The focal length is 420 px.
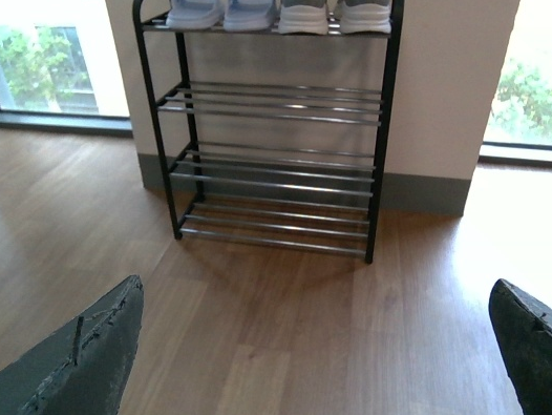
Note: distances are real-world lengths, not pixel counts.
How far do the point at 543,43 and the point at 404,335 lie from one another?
104.2 centimetres

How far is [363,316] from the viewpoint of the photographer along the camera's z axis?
2.839 ft

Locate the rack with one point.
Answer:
(274, 108)

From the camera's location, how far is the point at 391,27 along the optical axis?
745 millimetres

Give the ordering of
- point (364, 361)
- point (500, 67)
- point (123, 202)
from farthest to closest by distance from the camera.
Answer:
point (123, 202) > point (500, 67) > point (364, 361)

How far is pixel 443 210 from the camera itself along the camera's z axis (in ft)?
3.83

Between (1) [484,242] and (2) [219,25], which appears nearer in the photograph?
(2) [219,25]

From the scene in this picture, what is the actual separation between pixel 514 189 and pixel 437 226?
34.4 centimetres

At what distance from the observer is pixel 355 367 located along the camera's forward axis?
0.77 meters

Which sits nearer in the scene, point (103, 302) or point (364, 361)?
point (103, 302)

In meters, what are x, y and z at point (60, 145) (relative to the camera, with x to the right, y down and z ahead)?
(-0.816, -0.235, 1.580)

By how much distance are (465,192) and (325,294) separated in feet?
1.68

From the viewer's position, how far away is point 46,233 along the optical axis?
3.729 feet

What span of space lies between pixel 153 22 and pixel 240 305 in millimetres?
627

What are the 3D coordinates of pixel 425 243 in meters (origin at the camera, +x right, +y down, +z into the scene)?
(0.379, 0.090, 1.054)

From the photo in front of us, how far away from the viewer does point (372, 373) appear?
29.76 inches

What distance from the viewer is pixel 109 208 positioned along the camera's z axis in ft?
4.01

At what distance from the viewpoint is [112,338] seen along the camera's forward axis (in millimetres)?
83
